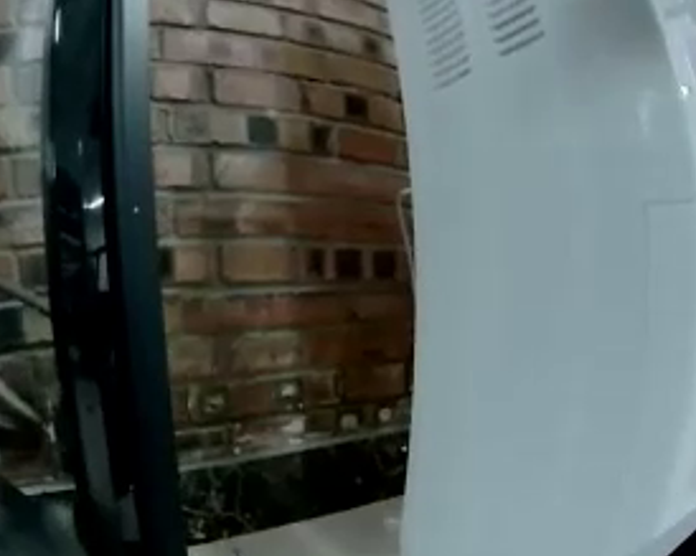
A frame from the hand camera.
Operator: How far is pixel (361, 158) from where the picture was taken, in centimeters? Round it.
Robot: Maybe 62 cm.
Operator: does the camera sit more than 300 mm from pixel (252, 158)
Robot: Yes
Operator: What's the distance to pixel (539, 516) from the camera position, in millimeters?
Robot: Somewhere near 295 mm.
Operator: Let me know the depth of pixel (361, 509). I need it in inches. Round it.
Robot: Approximately 22 in.
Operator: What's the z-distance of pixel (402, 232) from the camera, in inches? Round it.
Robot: About 26 in from the camera.
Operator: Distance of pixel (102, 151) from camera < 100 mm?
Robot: No
